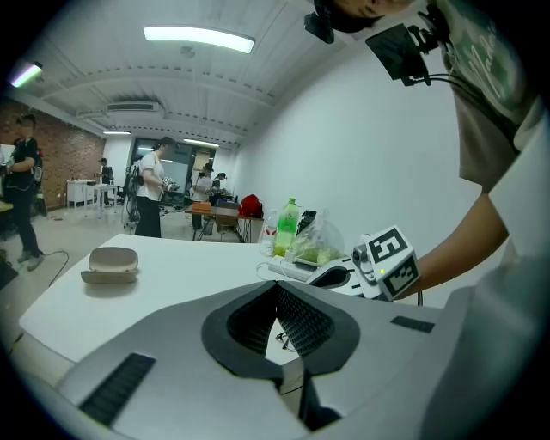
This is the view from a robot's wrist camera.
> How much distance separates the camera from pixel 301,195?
114.1 cm.
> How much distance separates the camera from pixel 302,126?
119.5 cm.
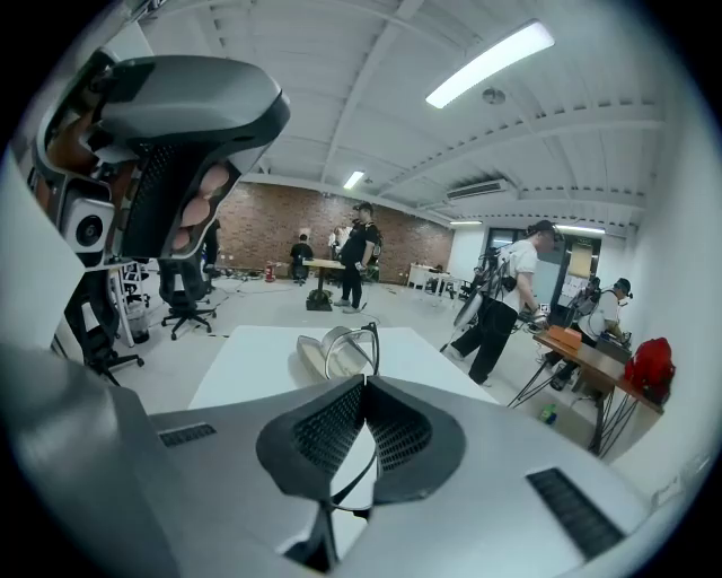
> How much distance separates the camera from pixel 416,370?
39.7 cm.
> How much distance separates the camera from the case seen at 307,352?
32.4 cm.
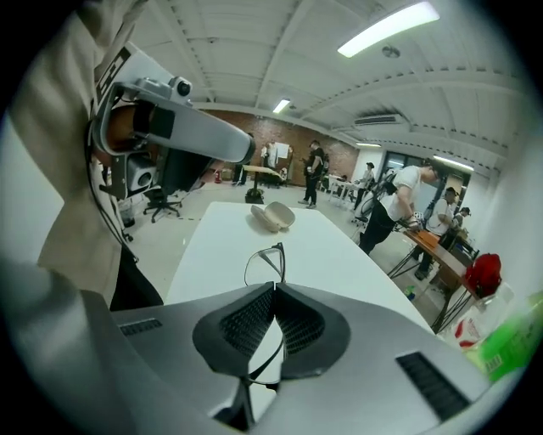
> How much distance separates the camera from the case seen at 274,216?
53.9 cm.
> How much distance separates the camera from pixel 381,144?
338.4 cm.
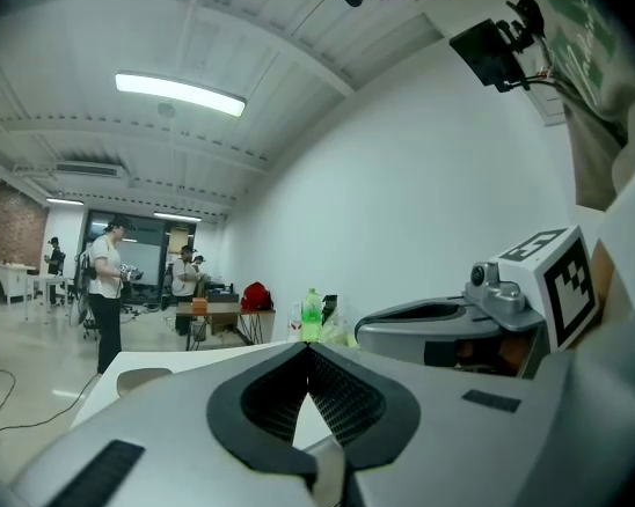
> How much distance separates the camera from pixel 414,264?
83.9 cm.
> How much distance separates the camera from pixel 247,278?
252.3 cm.
